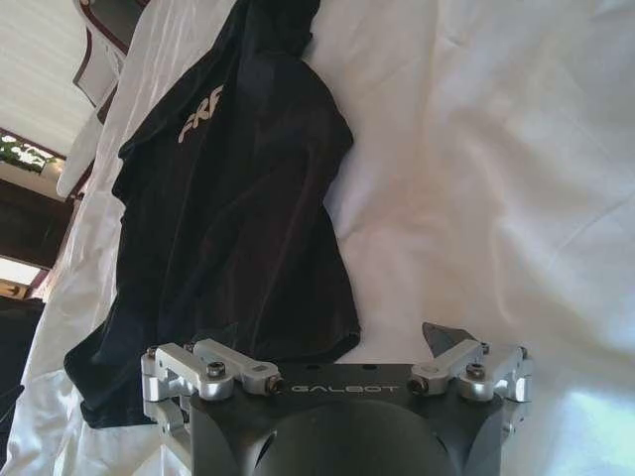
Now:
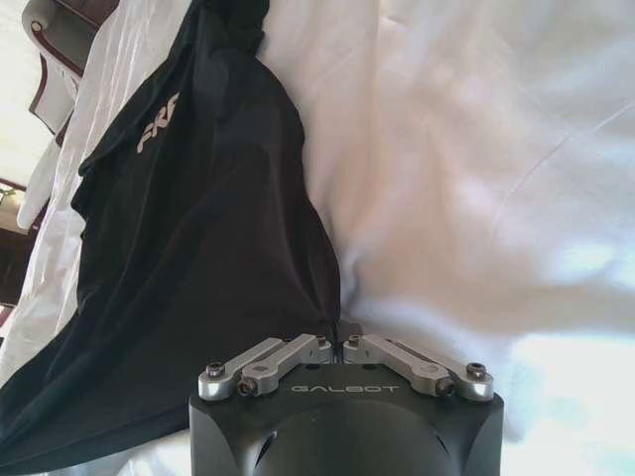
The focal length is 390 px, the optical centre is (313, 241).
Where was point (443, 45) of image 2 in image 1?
[504, 71]
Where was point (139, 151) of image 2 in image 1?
[180, 141]
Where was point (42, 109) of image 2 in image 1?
[85, 81]
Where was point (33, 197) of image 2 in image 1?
[72, 167]
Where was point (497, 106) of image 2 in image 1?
[559, 146]
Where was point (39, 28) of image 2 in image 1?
[87, 2]
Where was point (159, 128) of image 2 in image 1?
[200, 119]
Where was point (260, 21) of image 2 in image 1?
[308, 22]
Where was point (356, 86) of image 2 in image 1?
[407, 103]
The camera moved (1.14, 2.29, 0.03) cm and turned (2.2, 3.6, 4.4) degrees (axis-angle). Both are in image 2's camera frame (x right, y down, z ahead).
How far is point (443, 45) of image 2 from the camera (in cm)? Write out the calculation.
In image 1: (504, 71)
Lens distortion: small
With the camera's turn undone = (504, 71) rotated by (-2.2, -3.6, -4.4) degrees = (459, 80)
Disparity in y = 80 - 45 = 35 px
Pixels from centre = 80 - 241 = -161 px
Depth = (focal length · move down - pixels from centre · move ahead) / disparity = (390 · 2.29 - (-161) · 0.03) / 35 = (893.1 - (-4.83)) / 35 = 897.93 / 35 = 25.7 cm
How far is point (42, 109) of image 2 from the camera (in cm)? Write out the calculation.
In image 1: (85, 81)
Lens distortion: small
With the camera's turn undone = (85, 81) rotated by (-2.2, -3.6, -4.4) degrees = (43, 111)
Disparity in y = 111 - 109 = 2 px, too small to triangulate
Depth ≈ 340.0 cm
